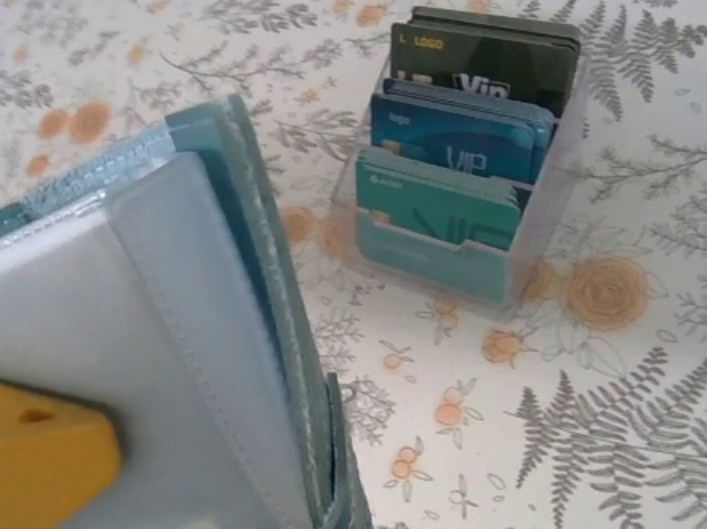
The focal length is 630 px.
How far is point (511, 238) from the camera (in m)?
0.300
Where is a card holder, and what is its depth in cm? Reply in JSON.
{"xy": [488, 275], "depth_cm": 30.8}
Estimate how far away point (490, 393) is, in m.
0.321
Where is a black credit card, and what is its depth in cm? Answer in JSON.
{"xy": [491, 63], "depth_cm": 30.2}
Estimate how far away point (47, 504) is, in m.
0.123
